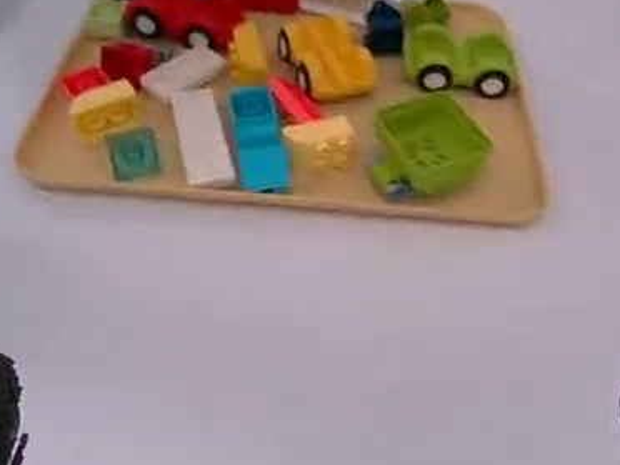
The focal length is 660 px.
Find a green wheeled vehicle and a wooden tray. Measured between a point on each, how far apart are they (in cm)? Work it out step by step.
Green wheeled vehicle: pixel (440, 64), depth ≈ 52.9 cm
Wooden tray: pixel (507, 197), depth ≈ 46.9 cm
Gap across the image ≈ 11.0 cm
Depth gap = 52.9 - 46.9 = 6.0 cm
Distance = √(gap across the image² + depth gap²) = √(11.0² + 6.0²) = 12.5 cm
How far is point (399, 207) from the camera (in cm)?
44.5
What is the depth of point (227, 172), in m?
0.448
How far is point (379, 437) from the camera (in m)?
0.346
